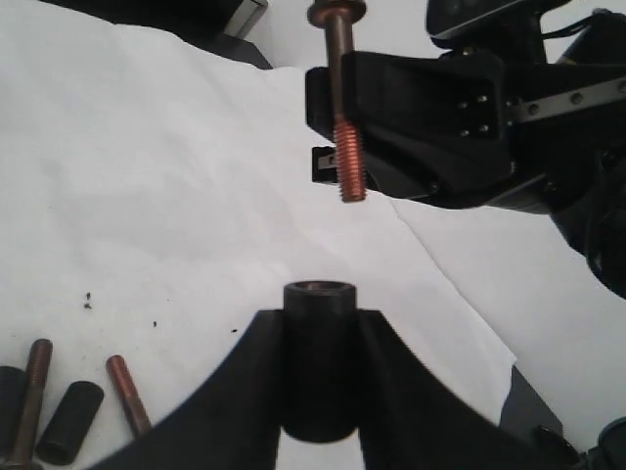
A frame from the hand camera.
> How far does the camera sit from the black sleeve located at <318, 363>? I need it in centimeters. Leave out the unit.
10.2
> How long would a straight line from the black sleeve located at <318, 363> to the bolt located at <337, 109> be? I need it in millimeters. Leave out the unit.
99
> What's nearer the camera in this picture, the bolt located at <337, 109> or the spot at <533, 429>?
bolt located at <337, 109>
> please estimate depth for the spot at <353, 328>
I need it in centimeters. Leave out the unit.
10.7
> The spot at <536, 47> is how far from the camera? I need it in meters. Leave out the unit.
0.202
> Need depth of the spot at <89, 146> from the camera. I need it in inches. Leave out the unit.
14.4
